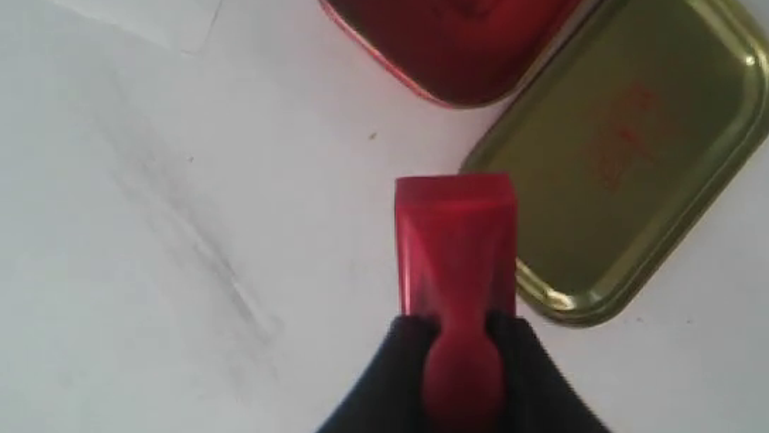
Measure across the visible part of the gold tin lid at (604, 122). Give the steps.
Physical span ≈ 8.3 cm
Edge pixels: (544, 70), (703, 208)
Span in pixels = √((703 - 544)² + (208 - 70)²) = 211 px
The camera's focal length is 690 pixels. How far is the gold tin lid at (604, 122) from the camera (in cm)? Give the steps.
Depth = focal length · physical span / span in pixels = 690 · 8.3 / 211 = 27.1 cm
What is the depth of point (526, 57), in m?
0.24
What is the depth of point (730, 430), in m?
0.29
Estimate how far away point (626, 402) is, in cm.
27.8
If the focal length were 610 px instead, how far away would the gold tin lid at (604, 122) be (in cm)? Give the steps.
Depth = focal length · physical span / span in pixels = 610 · 8.3 / 211 = 24.0 cm
